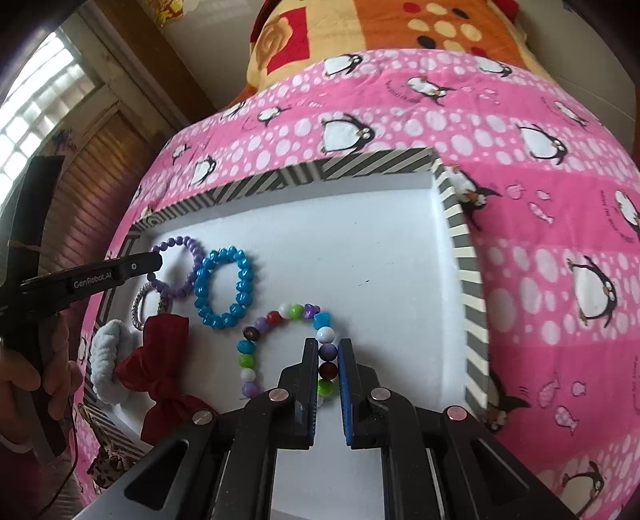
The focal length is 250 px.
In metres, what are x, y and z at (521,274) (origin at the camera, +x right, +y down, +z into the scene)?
(0.122, -0.006, 0.115)

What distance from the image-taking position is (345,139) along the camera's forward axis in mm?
199

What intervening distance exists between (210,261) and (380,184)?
14.5 centimetres

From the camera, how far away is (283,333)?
0.148 m

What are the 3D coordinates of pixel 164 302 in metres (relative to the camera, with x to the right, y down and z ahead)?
(-0.147, 0.017, 0.196)

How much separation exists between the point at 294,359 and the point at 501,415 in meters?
0.124

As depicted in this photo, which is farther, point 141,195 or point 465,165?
point 141,195

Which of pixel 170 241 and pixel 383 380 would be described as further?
pixel 170 241

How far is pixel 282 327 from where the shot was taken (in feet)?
0.492

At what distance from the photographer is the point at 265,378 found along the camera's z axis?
14.0cm

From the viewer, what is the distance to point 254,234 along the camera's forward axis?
19.1 centimetres

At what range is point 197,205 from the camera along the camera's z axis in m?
0.201

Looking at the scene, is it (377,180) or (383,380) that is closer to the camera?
(383,380)

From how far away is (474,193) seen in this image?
0.478 ft

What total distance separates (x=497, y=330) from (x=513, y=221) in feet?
0.259

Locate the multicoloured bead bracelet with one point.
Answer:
(280, 344)

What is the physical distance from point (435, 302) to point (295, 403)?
93 millimetres

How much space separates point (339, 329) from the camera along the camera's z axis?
0.138 meters
